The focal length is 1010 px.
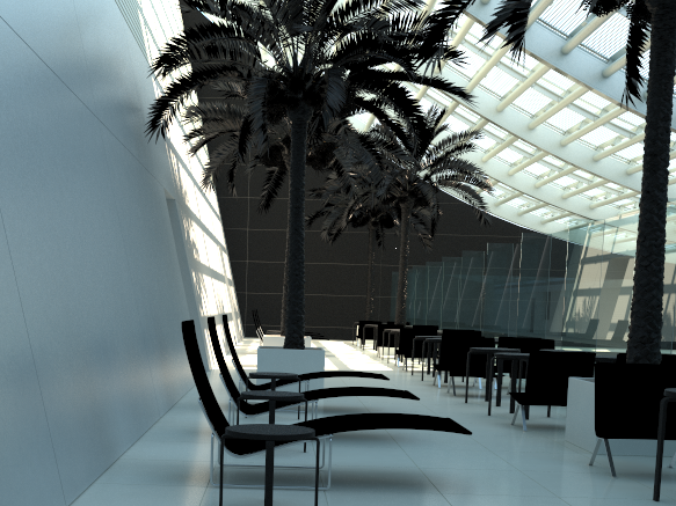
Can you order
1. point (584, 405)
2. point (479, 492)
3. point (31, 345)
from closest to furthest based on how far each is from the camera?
1. point (31, 345)
2. point (479, 492)
3. point (584, 405)

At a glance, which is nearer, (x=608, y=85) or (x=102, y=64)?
(x=102, y=64)

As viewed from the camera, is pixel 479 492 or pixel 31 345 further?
pixel 479 492

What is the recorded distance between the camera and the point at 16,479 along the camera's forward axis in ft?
16.5

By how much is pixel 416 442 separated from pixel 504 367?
24.7 ft

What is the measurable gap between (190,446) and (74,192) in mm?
2413

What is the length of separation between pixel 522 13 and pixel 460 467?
3.79 m

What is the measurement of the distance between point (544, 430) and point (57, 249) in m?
6.06

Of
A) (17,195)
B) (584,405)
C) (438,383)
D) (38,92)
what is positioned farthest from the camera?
(438,383)

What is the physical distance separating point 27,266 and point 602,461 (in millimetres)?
5274

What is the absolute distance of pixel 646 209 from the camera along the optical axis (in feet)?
32.7

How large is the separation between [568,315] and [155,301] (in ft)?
20.1

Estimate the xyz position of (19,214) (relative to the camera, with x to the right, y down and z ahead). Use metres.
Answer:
(-2.03, -0.25, 6.45)

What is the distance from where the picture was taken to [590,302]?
15113mm

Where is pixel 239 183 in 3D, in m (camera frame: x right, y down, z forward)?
(-3.85, -2.64, 40.17)

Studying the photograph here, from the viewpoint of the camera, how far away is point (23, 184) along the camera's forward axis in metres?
6.78

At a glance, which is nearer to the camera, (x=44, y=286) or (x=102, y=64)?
(x=44, y=286)

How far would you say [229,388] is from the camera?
31.0 ft

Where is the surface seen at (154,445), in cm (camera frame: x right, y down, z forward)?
(-164, 170, 885)

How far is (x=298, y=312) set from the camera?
1539cm

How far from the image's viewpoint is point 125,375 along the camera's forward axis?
922cm

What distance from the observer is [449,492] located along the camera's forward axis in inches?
277

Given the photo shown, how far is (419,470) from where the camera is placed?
7.96 metres
